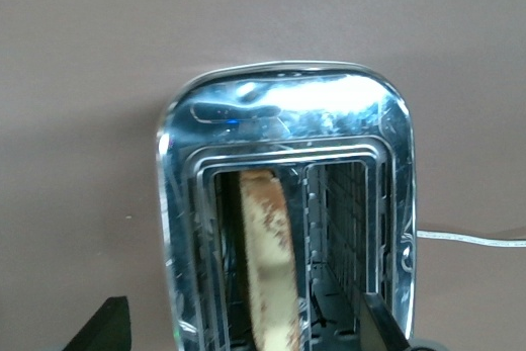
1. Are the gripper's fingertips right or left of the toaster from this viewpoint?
left
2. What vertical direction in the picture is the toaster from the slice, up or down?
up
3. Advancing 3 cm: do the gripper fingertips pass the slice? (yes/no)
no
